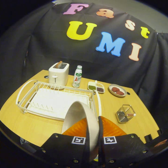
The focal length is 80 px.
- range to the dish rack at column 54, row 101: 43 centimeters
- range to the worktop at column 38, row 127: 26 centimeters
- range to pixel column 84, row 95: 53 centimeters
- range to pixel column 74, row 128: 9 centimeters
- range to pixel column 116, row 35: 70 centimeters
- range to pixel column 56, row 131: 27 centimeters
